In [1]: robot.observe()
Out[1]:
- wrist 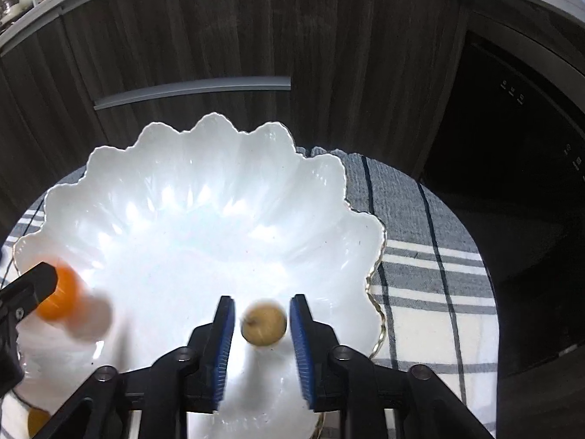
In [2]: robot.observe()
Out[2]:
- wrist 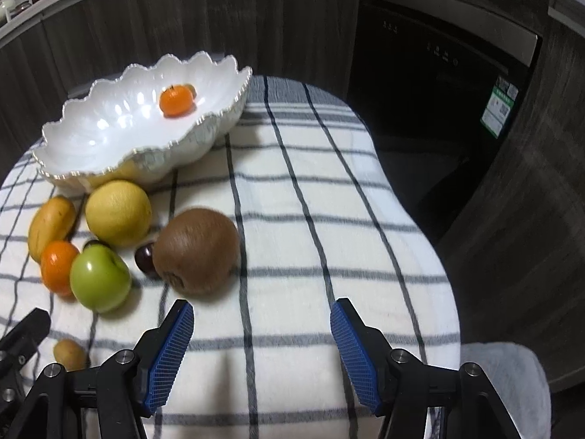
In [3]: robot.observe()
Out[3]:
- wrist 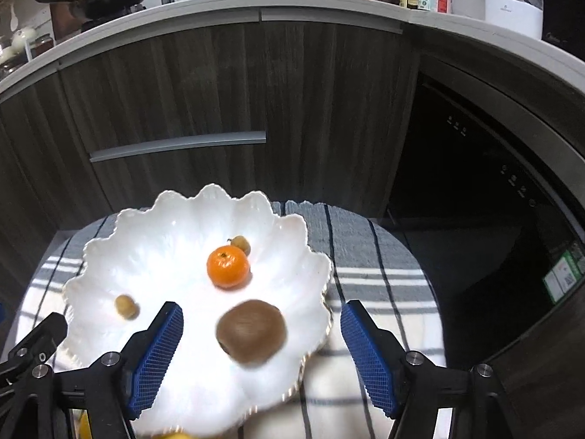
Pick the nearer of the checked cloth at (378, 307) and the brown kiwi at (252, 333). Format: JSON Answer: {"answer": "brown kiwi"}
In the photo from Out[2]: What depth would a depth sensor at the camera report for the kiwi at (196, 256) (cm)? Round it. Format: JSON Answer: {"answer_cm": 16}
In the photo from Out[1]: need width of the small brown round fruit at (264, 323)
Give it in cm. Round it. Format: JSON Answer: {"answer_cm": 2}
